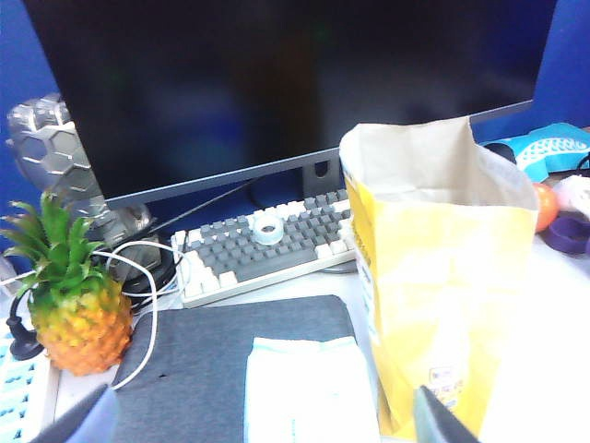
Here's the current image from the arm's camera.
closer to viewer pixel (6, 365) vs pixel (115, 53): pixel (115, 53)
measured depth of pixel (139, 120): 450 mm
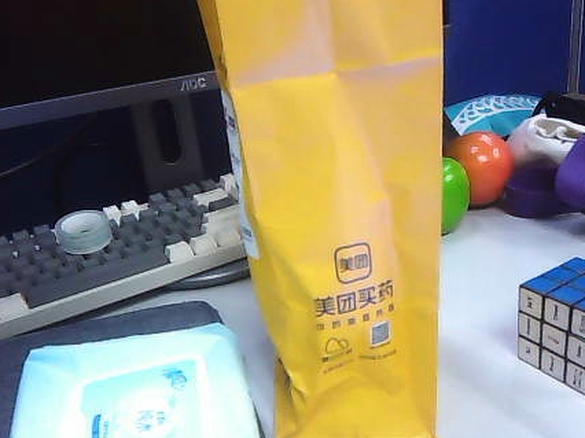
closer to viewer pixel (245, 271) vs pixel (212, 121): pixel (245, 271)
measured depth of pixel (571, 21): 947 mm
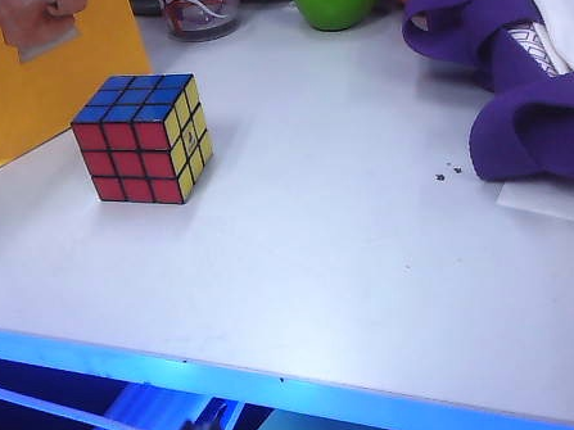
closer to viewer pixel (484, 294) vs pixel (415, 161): pixel (484, 294)
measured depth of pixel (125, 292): 298 mm
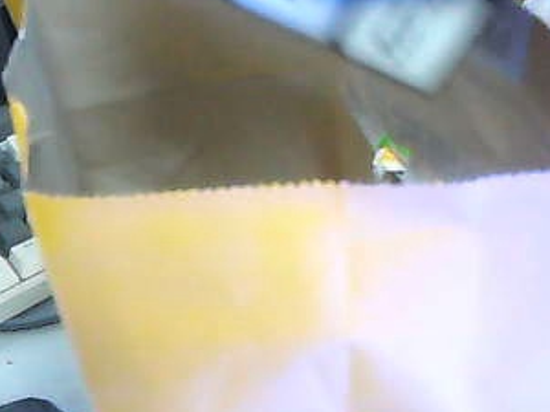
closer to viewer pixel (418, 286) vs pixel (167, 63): pixel (418, 286)
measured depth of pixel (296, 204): 125 mm
